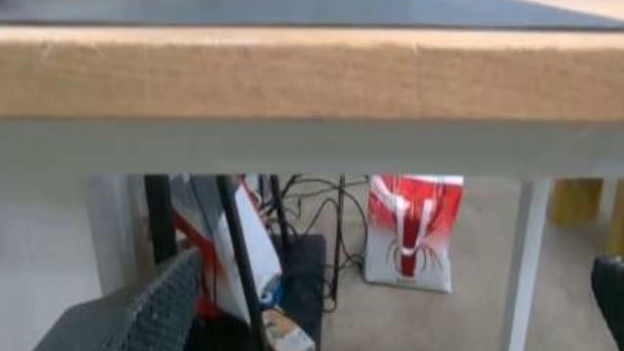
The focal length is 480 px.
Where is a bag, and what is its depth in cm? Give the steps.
Location: (412, 209)
Opposite edges: (368, 227), (450, 234)
Apparent size = sqrt((450 - 368)^2 + (234 - 227)^2) = 82 px
True size ≈ 26.3 cm
Depth = focal length * true size / apparent size = 480 * 26.3 / 82 = 154.0 cm
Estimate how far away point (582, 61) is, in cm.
15.7
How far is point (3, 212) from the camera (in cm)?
87.8
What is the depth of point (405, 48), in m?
0.157
